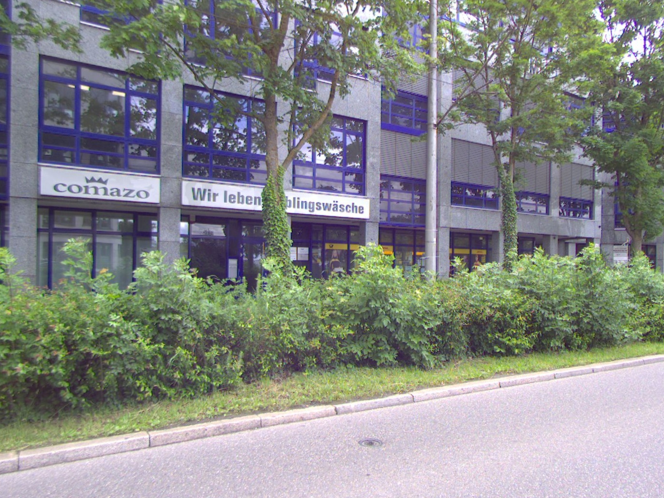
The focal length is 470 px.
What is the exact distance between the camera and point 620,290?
9.53 m

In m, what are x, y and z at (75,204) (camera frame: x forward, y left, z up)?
(15.44, 8.33, 1.38)

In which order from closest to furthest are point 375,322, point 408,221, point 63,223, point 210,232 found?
point 375,322 → point 63,223 → point 210,232 → point 408,221

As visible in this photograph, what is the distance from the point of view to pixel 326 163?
17399mm

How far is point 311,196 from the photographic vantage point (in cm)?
1668

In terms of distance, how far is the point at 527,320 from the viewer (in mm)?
8065

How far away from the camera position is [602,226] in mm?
31491

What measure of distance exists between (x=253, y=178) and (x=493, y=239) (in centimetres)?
1200

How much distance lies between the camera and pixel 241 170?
1561 centimetres

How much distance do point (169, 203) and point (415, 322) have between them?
10161 mm

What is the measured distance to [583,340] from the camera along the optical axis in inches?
347

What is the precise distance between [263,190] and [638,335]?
29.0 feet

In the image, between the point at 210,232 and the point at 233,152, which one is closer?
the point at 233,152

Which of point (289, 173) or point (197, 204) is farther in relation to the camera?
point (289, 173)

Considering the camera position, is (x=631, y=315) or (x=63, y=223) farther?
(x=63, y=223)

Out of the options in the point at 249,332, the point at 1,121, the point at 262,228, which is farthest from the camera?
the point at 1,121

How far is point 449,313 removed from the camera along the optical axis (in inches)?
280

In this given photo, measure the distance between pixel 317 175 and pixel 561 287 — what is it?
34.5 feet

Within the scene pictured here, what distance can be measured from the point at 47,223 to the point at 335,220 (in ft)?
35.0

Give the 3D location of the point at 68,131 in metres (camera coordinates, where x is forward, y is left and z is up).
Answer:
(13.15, 7.28, 3.11)

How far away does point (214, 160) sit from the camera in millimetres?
15248

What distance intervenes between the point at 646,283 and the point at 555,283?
418 centimetres

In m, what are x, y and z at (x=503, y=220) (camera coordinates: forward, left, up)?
(15.97, -5.77, 0.92)
